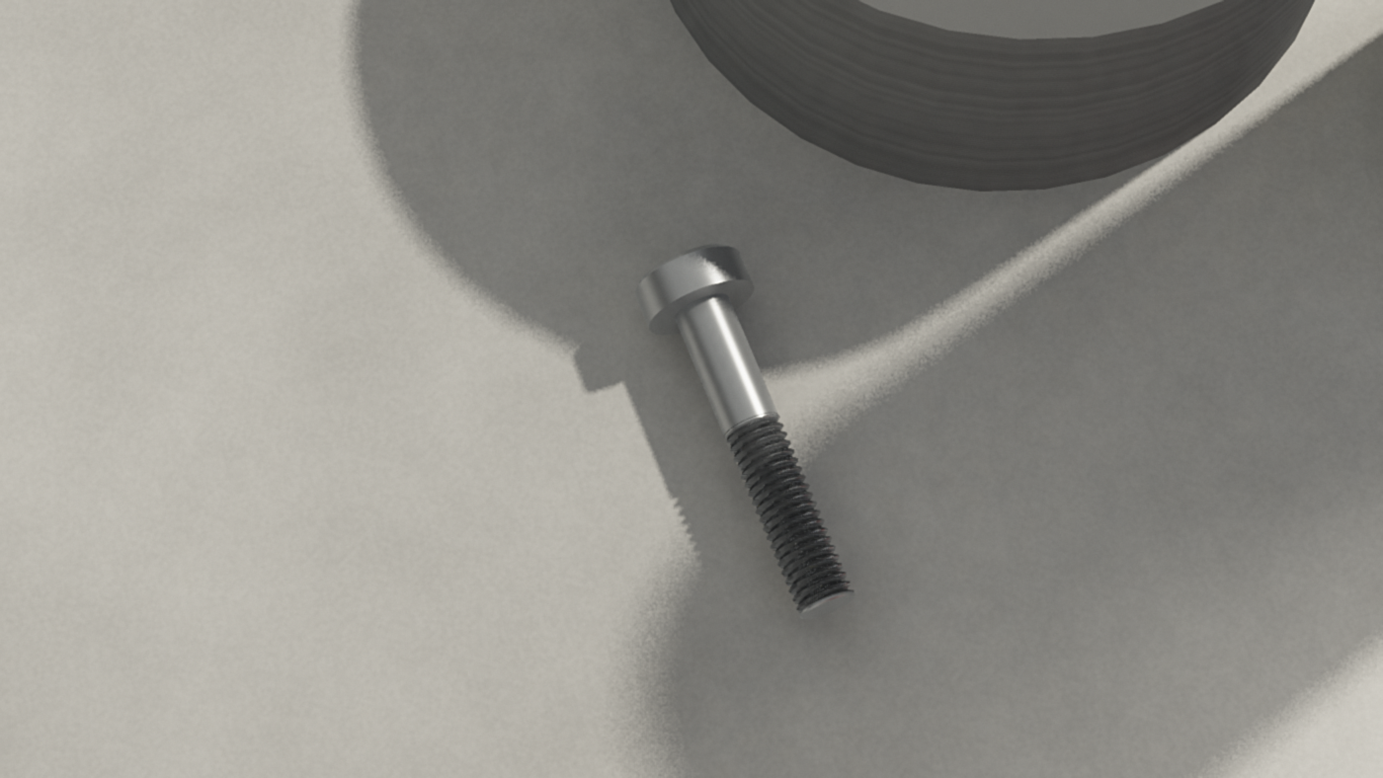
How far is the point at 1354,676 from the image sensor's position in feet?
1.163

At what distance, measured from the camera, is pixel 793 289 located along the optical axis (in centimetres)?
37.2

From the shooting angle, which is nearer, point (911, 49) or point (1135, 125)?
point (911, 49)

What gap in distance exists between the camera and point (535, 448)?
36.5 centimetres

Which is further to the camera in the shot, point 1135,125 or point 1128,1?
point 1135,125

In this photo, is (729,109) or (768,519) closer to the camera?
(768,519)

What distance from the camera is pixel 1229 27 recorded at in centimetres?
34.3

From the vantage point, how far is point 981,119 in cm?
35.4

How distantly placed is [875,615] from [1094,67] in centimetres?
7.7

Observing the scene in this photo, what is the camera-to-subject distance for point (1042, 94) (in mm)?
346

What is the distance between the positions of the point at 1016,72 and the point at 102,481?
13.3 cm

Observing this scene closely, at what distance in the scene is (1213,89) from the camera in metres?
0.364

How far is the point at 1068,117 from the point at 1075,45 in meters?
0.022

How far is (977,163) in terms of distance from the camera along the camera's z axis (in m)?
0.367

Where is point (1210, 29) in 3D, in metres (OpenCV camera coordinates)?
(0.065, -0.045, 0.340)

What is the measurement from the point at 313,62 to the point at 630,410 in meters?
0.069

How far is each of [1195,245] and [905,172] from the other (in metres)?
0.041

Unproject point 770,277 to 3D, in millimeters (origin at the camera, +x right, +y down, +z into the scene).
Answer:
(11, -15, 372)

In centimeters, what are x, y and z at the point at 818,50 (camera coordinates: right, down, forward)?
(1.6, -4.4, 35.1)

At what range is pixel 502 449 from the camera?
0.364 metres
